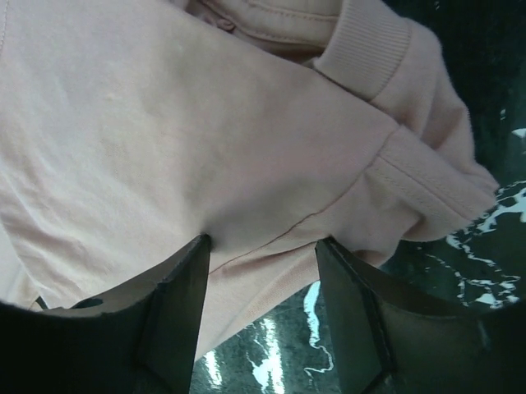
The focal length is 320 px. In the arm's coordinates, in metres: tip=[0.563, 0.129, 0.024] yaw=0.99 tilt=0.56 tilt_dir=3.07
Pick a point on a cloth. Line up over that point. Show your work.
Cloth: at (158, 127)
Where the gripper would land: (262, 242)
Offset right in the image ≈ -0.045 m
Offset up in the image ≈ 0.052 m
Image right, in the arm's axes = (cos(yaw), sin(yaw)) = (cos(0.99), sin(0.99)) = (0.549, 0.836)
Image up, in the arm's axes = (-sin(yaw), cos(yaw)) = (-0.836, 0.549)
Move = offset right × image right + offset up × image up = -0.045 × (0.549, 0.836) + 0.052 × (-0.836, 0.549) = (-0.068, -0.009) m
Goal = tip + move = (0.563, 0.129) + (-0.068, -0.009) = (0.495, 0.120) m
Length of the move = √((-0.068)² + (-0.009)²) = 0.069 m
Lined up to begin with (within 0.02 m)? 0.069 ≥ 0.02, so no
